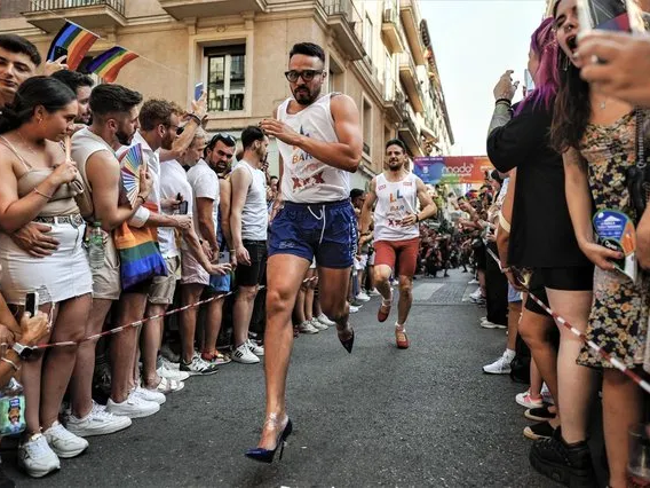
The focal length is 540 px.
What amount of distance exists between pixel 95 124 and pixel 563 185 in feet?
9.04

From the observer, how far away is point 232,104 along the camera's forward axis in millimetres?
17106

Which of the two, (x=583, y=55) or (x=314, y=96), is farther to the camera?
(x=314, y=96)

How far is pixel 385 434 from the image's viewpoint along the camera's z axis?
2.99 metres

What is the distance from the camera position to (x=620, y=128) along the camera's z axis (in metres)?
2.02

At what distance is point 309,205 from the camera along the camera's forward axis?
3149 mm

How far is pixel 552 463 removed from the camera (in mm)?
2387

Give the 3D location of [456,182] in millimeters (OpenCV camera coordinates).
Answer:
(5645, -2639, 23275)

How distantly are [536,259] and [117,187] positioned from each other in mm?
2328

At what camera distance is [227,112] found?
55.7ft

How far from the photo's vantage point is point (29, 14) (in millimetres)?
17639

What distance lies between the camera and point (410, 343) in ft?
19.3

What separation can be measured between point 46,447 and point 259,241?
10.5 feet

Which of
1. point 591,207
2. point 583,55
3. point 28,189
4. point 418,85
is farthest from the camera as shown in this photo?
point 418,85

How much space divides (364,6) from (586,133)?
905 inches

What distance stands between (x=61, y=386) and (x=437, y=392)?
2.43m

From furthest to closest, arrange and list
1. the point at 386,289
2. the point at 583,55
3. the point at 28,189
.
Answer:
1. the point at 386,289
2. the point at 28,189
3. the point at 583,55

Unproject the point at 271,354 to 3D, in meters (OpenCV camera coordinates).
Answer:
(-0.27, 0.56, 2.76)

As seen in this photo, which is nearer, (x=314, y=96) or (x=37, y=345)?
(x=37, y=345)

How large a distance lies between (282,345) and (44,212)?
135cm

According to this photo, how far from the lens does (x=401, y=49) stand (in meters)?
29.9

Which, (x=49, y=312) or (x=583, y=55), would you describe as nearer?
(x=583, y=55)

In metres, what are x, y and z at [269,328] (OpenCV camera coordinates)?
(-0.29, 0.44, 2.82)
